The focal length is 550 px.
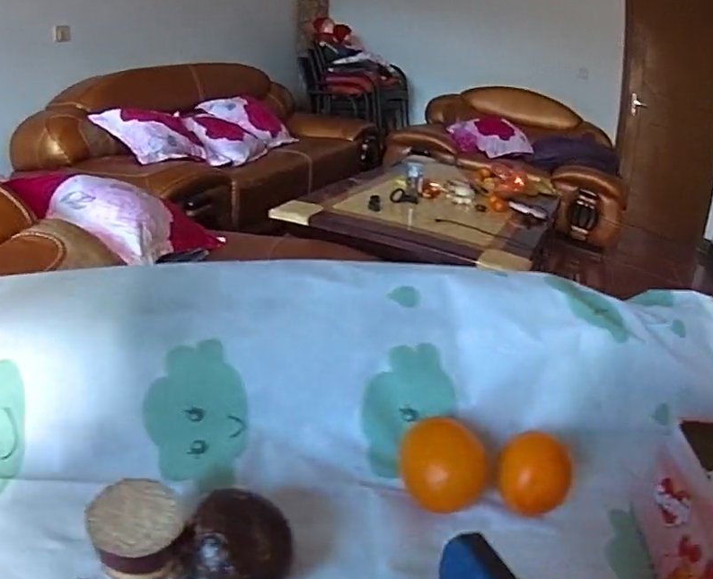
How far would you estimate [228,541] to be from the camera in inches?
6.17

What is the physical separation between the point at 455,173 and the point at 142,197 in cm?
146.3

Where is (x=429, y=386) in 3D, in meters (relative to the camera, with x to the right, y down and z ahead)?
(0.033, 0.042, 0.241)

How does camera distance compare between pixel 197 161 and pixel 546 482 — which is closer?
pixel 546 482

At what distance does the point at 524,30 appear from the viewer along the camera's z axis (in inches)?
151.03

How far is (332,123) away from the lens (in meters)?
3.53

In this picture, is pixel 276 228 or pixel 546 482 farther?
pixel 276 228

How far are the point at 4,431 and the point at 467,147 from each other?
3.50 meters

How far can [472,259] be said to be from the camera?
1.47 meters

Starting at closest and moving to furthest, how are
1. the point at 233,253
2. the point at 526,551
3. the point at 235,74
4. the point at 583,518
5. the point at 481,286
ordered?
the point at 526,551, the point at 583,518, the point at 481,286, the point at 233,253, the point at 235,74

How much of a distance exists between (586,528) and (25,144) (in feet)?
8.44

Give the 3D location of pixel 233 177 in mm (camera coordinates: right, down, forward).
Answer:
(-507, -490, 2298)

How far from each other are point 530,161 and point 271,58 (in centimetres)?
208.0

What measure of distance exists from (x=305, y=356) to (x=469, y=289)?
0.09 meters

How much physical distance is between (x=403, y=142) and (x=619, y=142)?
1.83m

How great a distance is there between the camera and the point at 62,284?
23.7cm

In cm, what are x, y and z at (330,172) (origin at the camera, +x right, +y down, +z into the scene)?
(-12.7, -65.1, 303.6)

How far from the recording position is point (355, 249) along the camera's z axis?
5.236ft

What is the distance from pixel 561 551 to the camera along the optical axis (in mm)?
201

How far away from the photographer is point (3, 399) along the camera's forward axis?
19.9 cm

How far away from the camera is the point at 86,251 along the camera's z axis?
957 mm

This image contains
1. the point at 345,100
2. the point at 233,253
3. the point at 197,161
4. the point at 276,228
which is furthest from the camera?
the point at 345,100

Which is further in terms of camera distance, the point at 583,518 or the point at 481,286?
the point at 481,286
